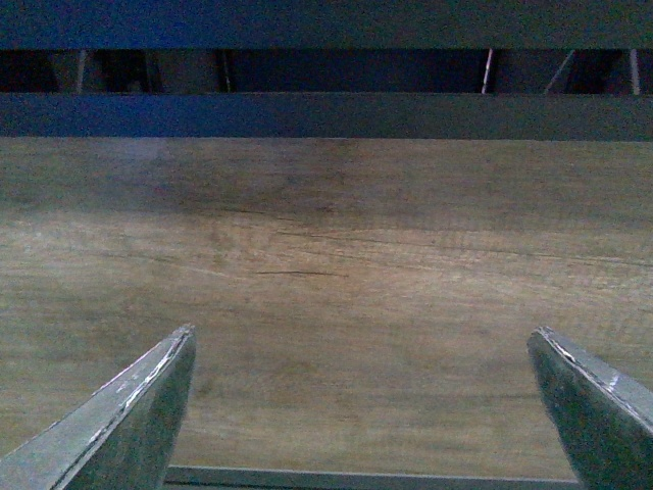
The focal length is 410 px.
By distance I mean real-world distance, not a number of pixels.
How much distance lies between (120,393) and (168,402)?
1.4 centimetres

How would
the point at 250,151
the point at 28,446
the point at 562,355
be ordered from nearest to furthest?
the point at 28,446
the point at 562,355
the point at 250,151

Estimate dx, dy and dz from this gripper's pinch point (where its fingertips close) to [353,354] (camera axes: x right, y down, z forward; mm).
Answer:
(15, 68, 253)

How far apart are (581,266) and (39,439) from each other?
334 millimetres

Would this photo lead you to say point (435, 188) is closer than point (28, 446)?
No

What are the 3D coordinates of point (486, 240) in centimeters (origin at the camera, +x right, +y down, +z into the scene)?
(11.6, -0.7, 29.6)

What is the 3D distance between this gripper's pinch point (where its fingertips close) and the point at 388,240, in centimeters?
20.7

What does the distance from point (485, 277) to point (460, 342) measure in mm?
64

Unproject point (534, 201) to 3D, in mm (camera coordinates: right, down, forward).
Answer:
(144, -34, 282)

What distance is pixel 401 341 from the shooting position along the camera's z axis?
34.3cm

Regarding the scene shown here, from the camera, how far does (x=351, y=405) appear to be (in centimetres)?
38.3

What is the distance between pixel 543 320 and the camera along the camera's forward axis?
12.66 inches

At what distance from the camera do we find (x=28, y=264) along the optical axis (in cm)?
32.5

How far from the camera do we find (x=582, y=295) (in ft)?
1.019

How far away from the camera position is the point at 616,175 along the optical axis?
270mm

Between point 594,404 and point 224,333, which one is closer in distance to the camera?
point 594,404

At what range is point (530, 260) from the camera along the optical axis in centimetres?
30.1

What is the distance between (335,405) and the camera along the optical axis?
15.11 inches

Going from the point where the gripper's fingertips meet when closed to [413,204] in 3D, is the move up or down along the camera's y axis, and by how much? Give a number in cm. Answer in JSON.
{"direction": "up", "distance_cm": 5.5}

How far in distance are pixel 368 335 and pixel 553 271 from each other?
0.151 m

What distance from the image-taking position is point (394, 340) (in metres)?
0.343

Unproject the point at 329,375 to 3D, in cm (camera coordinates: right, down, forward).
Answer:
(0.2, 11.3, 36.7)

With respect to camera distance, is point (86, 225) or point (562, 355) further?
point (86, 225)

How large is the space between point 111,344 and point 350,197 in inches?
9.71

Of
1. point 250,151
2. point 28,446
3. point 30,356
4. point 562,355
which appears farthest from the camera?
point 30,356

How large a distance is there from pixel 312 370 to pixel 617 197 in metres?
0.271

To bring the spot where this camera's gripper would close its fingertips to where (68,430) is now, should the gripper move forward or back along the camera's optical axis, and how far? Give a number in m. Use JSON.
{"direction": "back", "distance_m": 0.035}
